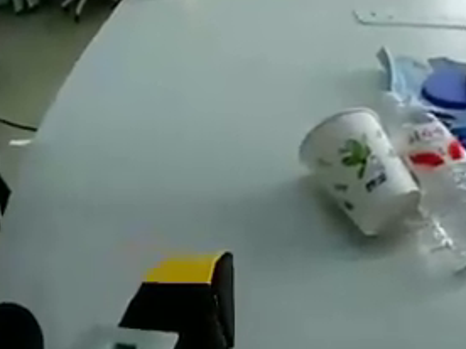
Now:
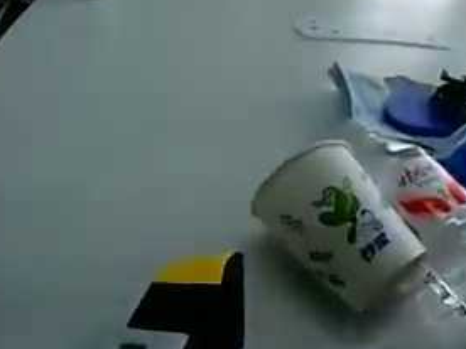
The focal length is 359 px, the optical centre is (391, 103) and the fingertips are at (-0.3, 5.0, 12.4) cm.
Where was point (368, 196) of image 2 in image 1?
[379, 147]
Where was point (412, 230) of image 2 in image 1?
[412, 174]
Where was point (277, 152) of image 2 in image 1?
[321, 114]
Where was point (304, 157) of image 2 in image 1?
[336, 118]
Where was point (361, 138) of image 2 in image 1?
[393, 107]
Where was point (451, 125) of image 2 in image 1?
out of view
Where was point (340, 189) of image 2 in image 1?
[358, 141]
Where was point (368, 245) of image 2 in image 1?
[372, 180]
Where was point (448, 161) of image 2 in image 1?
out of view
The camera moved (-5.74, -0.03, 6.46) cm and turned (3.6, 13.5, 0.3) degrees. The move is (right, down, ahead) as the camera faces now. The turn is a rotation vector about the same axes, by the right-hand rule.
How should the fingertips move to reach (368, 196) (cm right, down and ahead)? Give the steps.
In image 1: (379, 147)
Lens distortion: small
Corrected for the turn = (379, 147) rotated by (-3.6, -13.5, -0.3) degrees = (292, 173)
Disparity in x = 292 - 368 = -76 px
Pixels from centre = 292 - 391 = -99 px
Depth = (focal length · move right - pixels from centre · move ahead) / disparity = (359 · (-5.74) - (-99) · 6.46) / (-76) = (-2060.66 - (-639.54)) / (-76) = -1421.12 / (-76) = 18.7 cm
Right of the camera ≈ -1.2 cm
Down from the camera ≈ 5.0 cm
Offset = (right, down, depth) - fingertips = (-1.2, 5.0, 18.7) - (-0.3, 5.0, 12.4) = (-0.9, 0.0, 6.3) cm
Would the fingertips close on that exact spot? no
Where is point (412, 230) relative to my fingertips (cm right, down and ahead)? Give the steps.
In image 1: (412, 174)
Lens distortion: small
Corrected for the turn = (412, 174) rotated by (-3.6, -13.5, -0.3) degrees = (327, 199)
Disparity in x = 327 - 412 = -85 px
Pixels from centre = 327 - 391 = -64 px
Depth = (focal length · move right - pixels from centre · move ahead) / disparity = (359 · (-5.74) - (-64) · 6.46) / (-85) = (-2060.66 - (-413.44)) / (-85) = -1647.22 / (-85) = 19.4 cm
Right of the camera ≈ 1.2 cm
Down from the camera ≈ 7.2 cm
Offset = (right, down, depth) - fingertips = (1.2, 7.2, 19.4) - (-0.3, 5.0, 12.4) = (1.5, 2.2, 7.0) cm
Would the fingertips close on that exact spot? no
